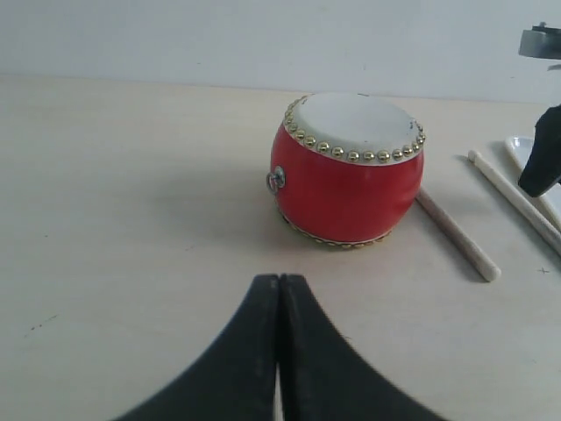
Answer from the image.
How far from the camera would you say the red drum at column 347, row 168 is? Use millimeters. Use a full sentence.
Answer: Looking through the camera, the red drum at column 347, row 168 is about 341 mm away.
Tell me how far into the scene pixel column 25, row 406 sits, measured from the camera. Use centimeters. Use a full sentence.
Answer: From the viewpoint of this photo, pixel column 25, row 406 is 26.0 cm away.
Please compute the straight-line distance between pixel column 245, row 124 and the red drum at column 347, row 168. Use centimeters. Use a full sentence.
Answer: The actual distance between pixel column 245, row 124 and the red drum at column 347, row 168 is close to 27.6 cm.
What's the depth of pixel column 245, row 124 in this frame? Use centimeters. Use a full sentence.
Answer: The camera is separated from pixel column 245, row 124 by 58.8 cm.
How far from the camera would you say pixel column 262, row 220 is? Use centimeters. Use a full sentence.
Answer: In camera coordinates, pixel column 262, row 220 has a depth of 42.3 cm.
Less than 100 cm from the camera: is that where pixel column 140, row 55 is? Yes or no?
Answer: Yes
